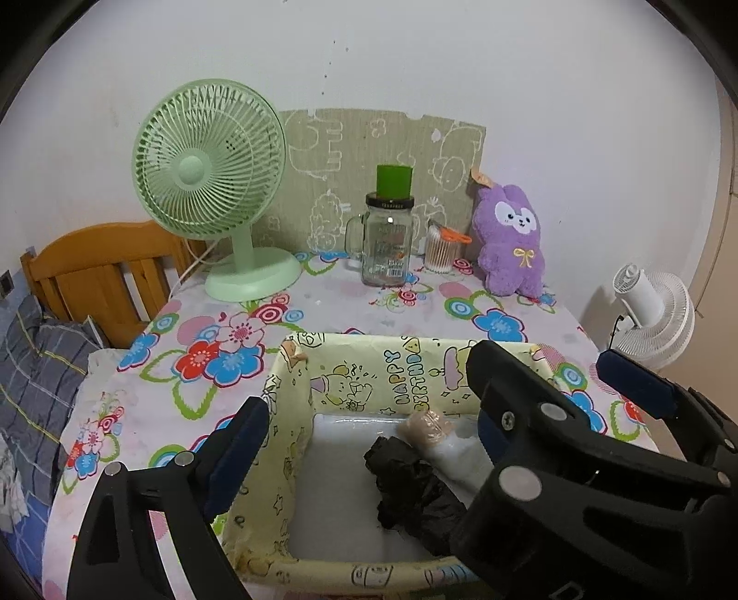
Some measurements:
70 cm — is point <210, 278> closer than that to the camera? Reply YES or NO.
YES
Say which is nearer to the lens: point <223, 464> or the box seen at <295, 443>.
point <223, 464>
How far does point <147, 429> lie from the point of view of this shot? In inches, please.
8.3
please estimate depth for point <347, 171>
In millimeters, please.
466
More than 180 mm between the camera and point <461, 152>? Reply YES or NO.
YES
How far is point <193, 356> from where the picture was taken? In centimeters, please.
30.2
